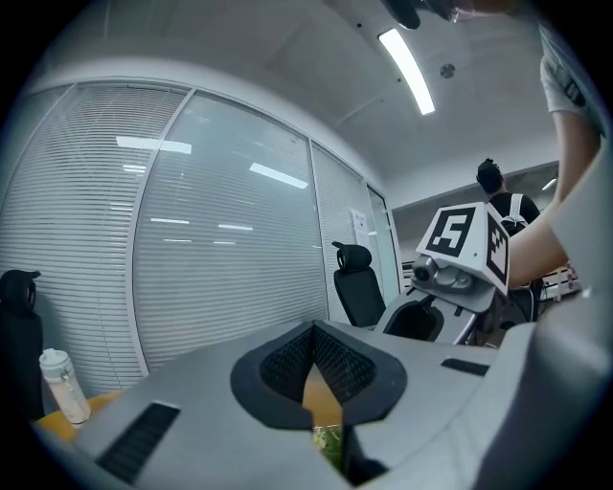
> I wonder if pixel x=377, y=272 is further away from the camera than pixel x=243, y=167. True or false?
true
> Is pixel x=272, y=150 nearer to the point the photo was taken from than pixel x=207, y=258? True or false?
false
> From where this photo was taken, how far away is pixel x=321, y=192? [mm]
The camera is 1188 millimeters from pixel x=321, y=192.
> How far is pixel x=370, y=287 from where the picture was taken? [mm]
Roughly 768 millimeters from the viewpoint.
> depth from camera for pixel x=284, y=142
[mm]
It's roughly 1029 millimeters from the lens.
